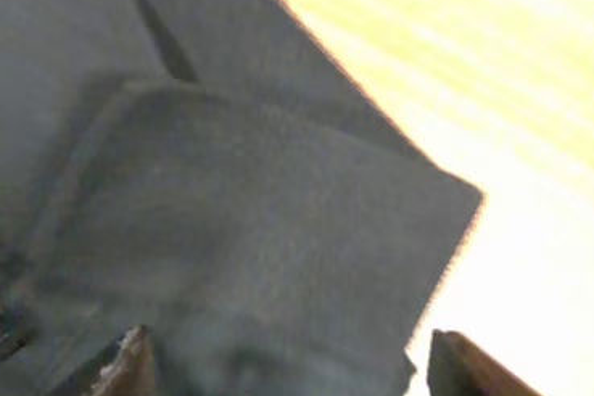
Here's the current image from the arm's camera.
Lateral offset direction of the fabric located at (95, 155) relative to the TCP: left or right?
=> left
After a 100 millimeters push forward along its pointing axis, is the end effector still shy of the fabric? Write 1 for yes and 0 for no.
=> 0
